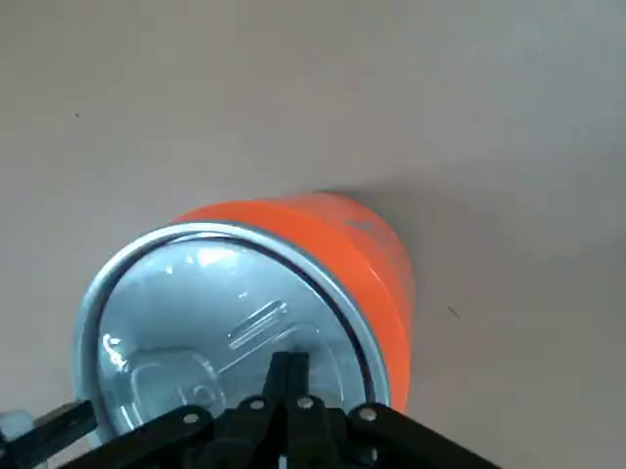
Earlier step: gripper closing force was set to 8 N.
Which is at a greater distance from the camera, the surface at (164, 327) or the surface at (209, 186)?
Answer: the surface at (209, 186)
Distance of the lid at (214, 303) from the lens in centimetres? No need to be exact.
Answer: 17 centimetres
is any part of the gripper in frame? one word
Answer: Yes
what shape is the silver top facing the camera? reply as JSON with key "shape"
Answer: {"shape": "round"}
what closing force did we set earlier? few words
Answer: 8 N closing force
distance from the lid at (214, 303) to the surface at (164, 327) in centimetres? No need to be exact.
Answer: 3 centimetres
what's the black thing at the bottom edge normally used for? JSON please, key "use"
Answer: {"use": "gripping and picking up objects"}
